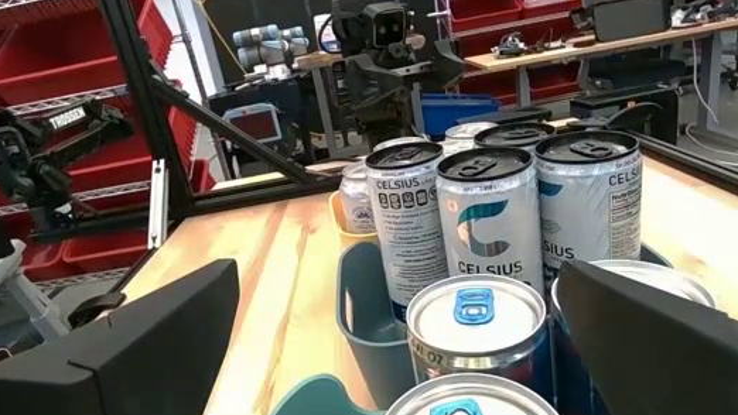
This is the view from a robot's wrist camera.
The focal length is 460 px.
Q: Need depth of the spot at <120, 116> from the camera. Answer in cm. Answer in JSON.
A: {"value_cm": 95.7}
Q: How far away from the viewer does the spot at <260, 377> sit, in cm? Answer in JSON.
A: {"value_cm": 36.8}
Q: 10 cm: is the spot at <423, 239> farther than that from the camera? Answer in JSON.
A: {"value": true}
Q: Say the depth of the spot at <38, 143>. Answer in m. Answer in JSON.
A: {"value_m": 0.746}
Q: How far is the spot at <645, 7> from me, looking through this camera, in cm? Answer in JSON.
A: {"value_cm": 240.6}
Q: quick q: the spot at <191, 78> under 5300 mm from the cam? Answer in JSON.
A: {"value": true}
